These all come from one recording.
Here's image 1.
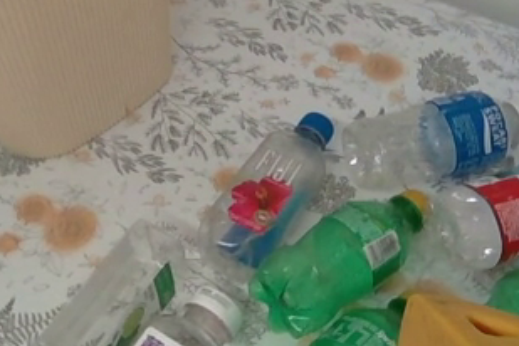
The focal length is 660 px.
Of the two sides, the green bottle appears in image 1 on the right.
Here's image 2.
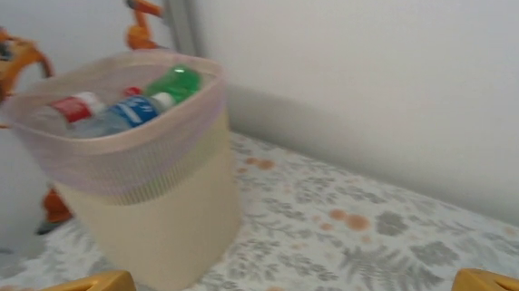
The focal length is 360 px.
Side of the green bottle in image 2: left.
